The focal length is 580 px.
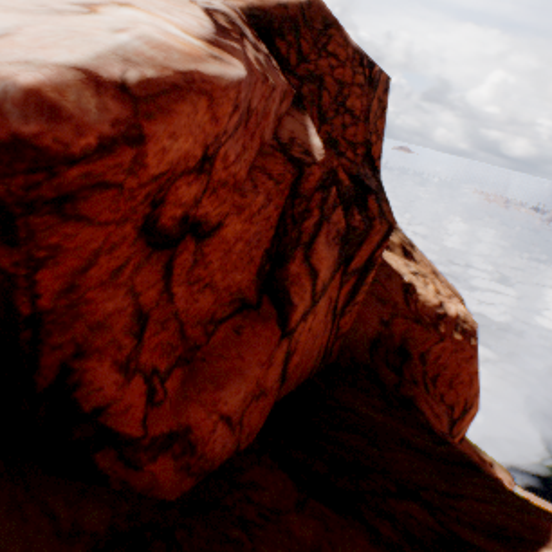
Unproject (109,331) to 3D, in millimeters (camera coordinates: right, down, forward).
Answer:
(-2003, 622, 6872)

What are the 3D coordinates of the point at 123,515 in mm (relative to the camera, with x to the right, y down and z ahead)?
(-1868, 2768, 7320)

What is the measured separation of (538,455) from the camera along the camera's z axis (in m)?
49.2

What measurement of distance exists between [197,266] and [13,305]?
8.85 feet

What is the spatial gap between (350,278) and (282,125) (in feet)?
14.0

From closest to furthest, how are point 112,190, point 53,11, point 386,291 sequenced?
point 112,190 < point 53,11 < point 386,291

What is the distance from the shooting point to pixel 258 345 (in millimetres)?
9227

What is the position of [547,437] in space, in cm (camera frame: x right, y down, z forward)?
(2072, 1186, 5251)

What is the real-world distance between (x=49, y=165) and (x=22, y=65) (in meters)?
1.02

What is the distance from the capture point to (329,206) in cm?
1039

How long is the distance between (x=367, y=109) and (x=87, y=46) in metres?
8.34

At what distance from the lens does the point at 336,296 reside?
12.5m

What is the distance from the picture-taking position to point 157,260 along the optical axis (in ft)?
23.4

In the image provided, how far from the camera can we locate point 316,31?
1189cm

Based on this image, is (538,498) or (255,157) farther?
(538,498)

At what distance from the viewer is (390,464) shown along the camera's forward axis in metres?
10.9

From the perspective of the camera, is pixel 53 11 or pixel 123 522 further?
pixel 123 522

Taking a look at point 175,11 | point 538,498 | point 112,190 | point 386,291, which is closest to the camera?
point 112,190

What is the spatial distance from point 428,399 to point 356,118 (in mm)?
9558

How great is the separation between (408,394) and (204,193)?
11.2 meters

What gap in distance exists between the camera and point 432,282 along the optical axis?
21.5 meters

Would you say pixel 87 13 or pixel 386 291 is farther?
pixel 386 291

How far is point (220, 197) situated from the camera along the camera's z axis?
24.4ft
